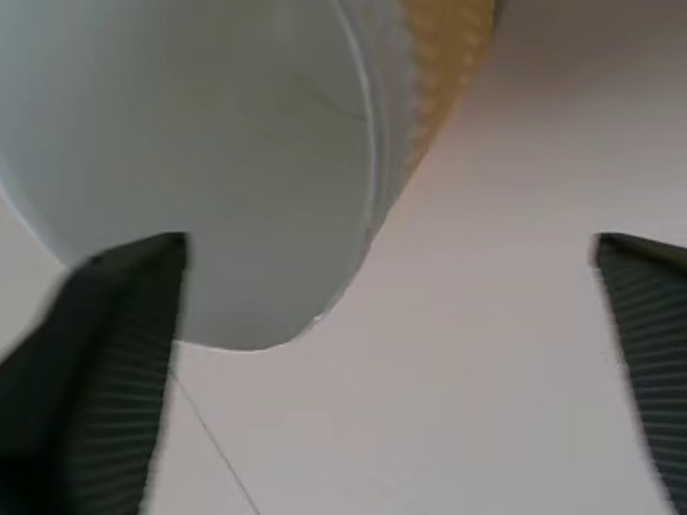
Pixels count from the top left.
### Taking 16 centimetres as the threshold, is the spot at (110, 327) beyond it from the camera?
no

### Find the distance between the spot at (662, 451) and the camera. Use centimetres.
9.0 centimetres

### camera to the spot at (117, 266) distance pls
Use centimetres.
8.3 centimetres

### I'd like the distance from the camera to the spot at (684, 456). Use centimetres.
8.5 centimetres

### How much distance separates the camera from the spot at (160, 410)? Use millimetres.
90 millimetres

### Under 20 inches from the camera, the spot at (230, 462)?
yes

